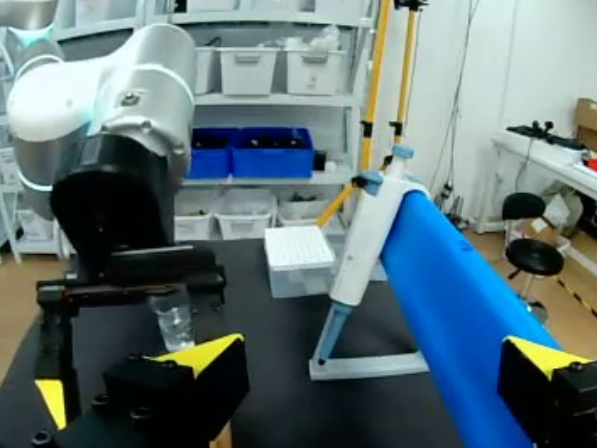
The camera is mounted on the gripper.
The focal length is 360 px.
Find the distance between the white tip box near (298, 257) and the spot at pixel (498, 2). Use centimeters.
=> 260.7
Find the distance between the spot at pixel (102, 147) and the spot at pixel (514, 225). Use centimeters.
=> 239.2
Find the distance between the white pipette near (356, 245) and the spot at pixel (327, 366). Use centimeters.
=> 21.0
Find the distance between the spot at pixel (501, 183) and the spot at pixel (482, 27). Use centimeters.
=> 127.6
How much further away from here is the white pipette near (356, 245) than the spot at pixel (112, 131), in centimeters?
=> 5.5
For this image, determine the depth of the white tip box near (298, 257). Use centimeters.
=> 57.5
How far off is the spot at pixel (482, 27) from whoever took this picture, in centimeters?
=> 205.0
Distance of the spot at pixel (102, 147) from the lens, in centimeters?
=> 16.6
